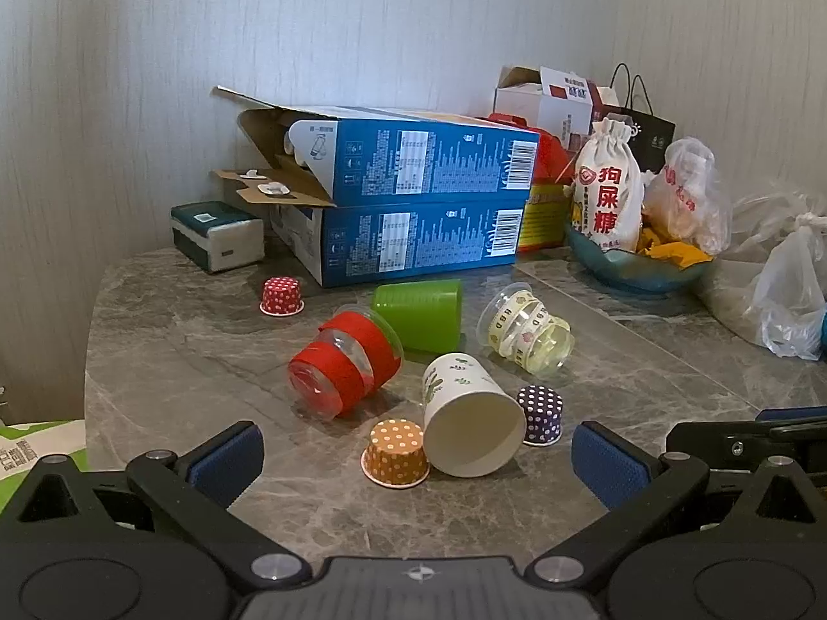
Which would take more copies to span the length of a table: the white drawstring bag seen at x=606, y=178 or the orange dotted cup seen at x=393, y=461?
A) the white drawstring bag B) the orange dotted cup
B
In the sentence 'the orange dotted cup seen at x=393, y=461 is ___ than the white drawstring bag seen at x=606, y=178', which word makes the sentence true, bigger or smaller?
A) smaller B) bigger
A
